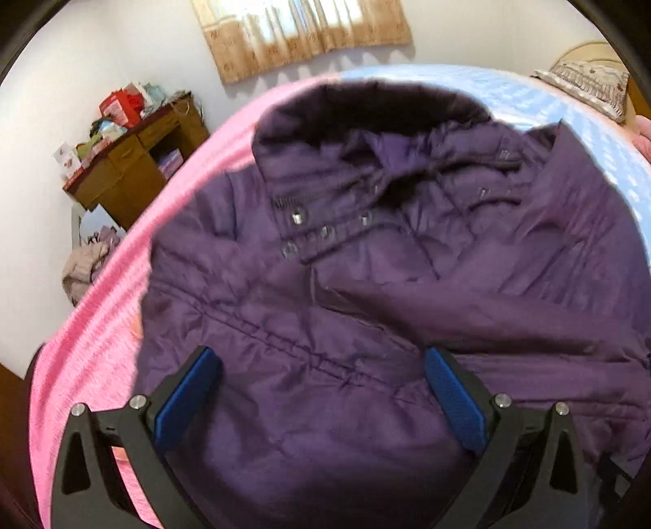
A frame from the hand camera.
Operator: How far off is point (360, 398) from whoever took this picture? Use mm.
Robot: 96
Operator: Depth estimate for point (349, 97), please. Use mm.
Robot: 196
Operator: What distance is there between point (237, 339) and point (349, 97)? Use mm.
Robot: 232
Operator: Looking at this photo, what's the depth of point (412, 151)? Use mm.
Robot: 191
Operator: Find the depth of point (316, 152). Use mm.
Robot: 201
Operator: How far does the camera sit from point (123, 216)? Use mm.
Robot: 1091
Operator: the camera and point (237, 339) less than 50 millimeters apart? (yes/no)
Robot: no
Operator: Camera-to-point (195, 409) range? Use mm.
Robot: 80
